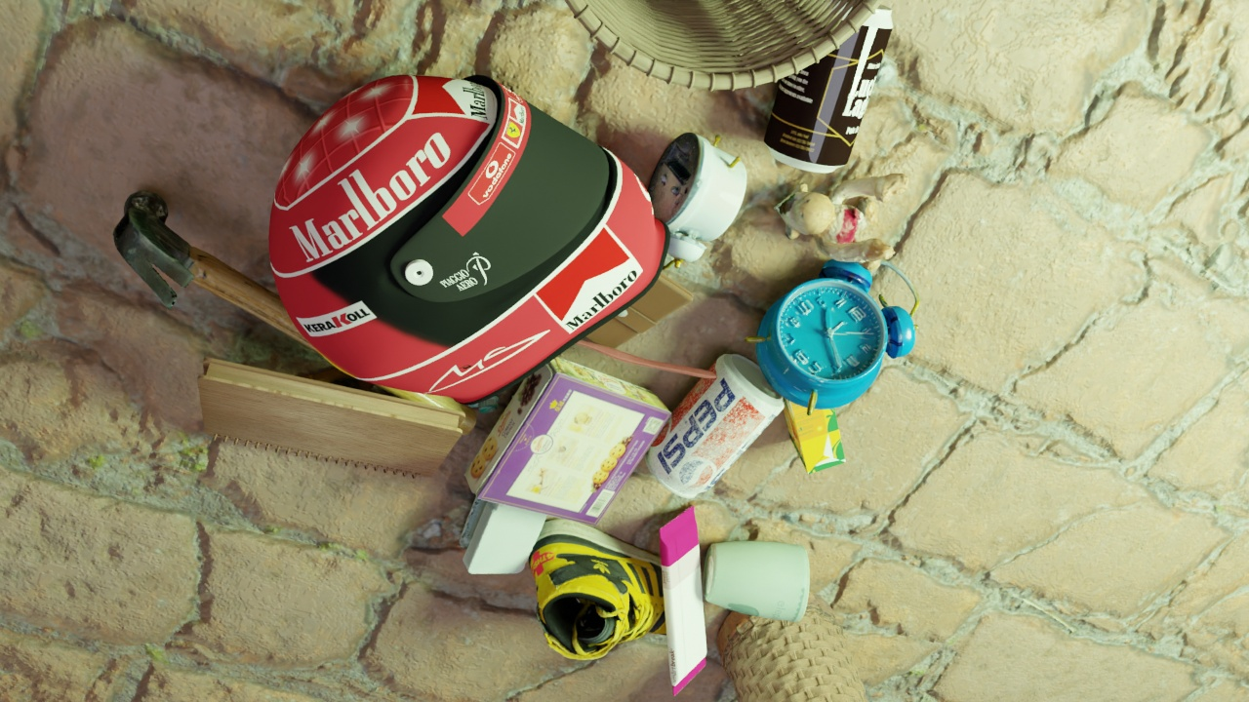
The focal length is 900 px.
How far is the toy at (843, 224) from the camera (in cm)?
78.3
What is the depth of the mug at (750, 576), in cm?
100.5
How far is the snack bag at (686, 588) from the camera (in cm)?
97.4
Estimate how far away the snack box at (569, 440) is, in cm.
84.1
